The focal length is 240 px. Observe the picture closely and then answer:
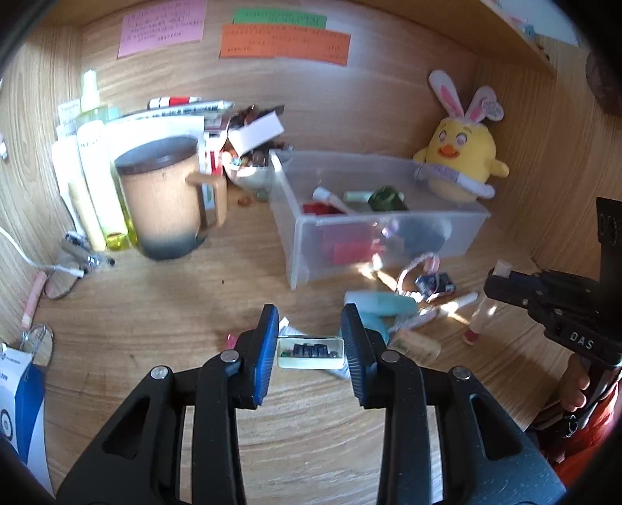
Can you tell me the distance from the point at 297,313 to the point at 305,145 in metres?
0.313

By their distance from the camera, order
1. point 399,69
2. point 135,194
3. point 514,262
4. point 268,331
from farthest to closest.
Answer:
point 399,69 → point 514,262 → point 135,194 → point 268,331

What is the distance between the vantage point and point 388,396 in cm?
6.4

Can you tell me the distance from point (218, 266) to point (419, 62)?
0.500 metres

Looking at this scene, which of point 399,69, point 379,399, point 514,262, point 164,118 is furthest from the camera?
point 399,69

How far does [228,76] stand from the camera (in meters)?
0.284

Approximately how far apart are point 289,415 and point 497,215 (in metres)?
0.521

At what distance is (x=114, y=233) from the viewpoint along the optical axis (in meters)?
0.213

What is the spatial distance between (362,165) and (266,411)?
32.1 centimetres

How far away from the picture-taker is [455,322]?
0.668 feet

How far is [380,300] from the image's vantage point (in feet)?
0.671

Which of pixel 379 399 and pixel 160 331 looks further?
pixel 160 331

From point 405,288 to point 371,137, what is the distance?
32.0 centimetres

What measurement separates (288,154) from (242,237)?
12.2 centimetres

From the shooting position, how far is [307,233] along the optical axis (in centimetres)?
18.3

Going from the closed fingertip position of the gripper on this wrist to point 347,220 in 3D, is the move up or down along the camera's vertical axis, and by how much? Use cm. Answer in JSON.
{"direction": "up", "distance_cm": 5.9}

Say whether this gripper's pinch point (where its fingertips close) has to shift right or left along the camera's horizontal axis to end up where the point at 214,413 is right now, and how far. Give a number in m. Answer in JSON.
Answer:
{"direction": "left", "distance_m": 0.026}

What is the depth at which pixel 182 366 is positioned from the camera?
0.486ft

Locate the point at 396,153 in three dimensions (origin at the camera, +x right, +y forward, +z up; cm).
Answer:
(18.5, 45.6, 20.8)

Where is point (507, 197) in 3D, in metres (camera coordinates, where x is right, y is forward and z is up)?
(0.405, 0.355, 0.109)

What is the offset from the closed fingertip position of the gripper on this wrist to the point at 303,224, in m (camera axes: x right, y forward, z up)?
(-0.005, 0.044, 0.054)

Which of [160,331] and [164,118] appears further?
[164,118]

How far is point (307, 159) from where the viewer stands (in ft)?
0.990

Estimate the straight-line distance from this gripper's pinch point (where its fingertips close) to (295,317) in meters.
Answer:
0.072

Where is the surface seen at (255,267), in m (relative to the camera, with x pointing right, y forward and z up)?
(-0.056, 0.238, -0.017)

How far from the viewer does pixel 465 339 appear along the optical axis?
0.183 m

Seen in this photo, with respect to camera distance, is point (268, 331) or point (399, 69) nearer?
point (268, 331)
